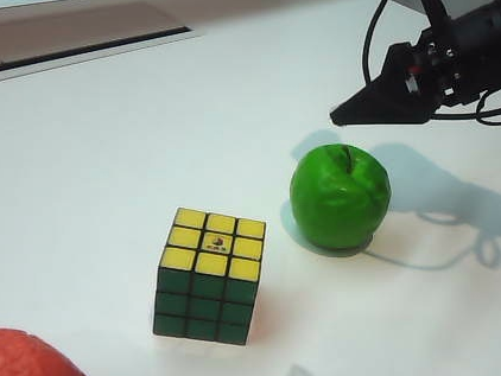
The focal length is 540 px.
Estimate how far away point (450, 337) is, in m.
0.391
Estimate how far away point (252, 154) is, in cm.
52.0
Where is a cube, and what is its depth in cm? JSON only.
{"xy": [208, 272], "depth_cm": 30.4}
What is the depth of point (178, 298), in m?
0.314
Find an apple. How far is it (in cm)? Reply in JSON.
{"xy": [340, 191], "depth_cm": 39.2}
